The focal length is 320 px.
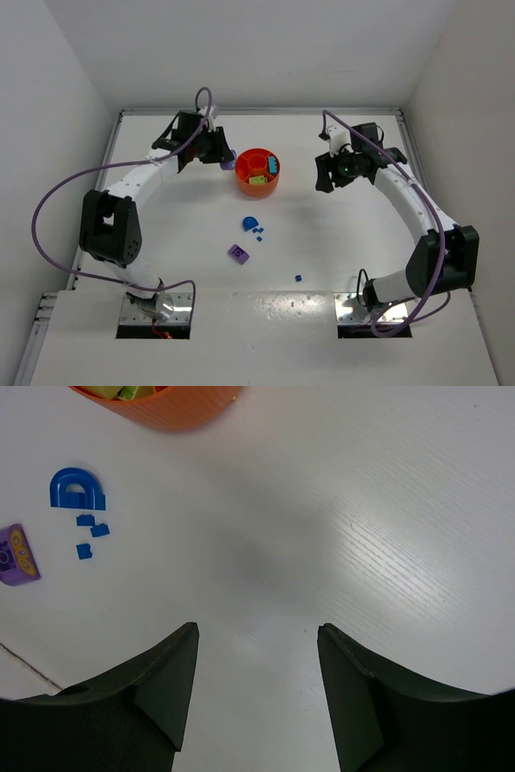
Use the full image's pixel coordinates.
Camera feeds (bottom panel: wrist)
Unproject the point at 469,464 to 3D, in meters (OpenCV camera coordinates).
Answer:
(0.170, -0.098, 0.257)

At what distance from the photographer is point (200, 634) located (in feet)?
1.072

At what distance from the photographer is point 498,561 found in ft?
0.877

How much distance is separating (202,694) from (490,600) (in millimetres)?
291

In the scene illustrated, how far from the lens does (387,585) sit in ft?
0.940

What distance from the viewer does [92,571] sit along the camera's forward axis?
336 mm

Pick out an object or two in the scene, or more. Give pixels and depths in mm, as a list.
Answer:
- arch (76, 488): 314 mm

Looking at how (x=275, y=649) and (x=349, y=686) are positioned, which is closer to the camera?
(x=349, y=686)

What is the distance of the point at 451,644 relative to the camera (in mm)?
286

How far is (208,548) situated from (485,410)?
26.0 cm

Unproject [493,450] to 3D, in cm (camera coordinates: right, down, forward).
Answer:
(18.6, -10.7, 25.3)

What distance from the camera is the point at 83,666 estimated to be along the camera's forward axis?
360mm

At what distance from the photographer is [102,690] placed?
7.3 cm

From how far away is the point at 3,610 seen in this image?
36.5 centimetres

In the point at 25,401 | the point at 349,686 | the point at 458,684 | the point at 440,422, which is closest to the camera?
the point at 349,686

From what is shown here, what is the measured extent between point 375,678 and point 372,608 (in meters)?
0.222

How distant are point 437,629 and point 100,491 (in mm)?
347

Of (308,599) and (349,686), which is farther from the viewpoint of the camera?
(308,599)
